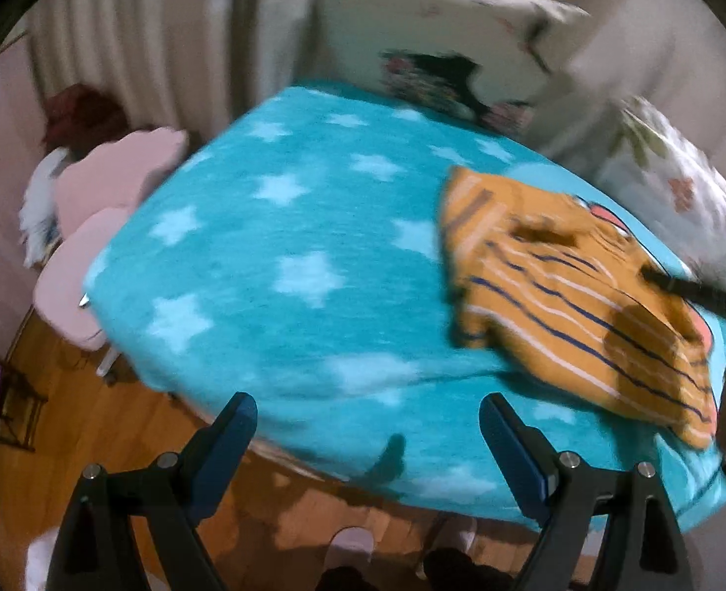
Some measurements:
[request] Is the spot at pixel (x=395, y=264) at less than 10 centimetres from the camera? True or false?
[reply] False.
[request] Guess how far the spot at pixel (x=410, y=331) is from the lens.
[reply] Approx. 22.2 centimetres.
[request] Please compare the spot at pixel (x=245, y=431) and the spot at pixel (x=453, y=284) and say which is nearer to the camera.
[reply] The spot at pixel (x=245, y=431).
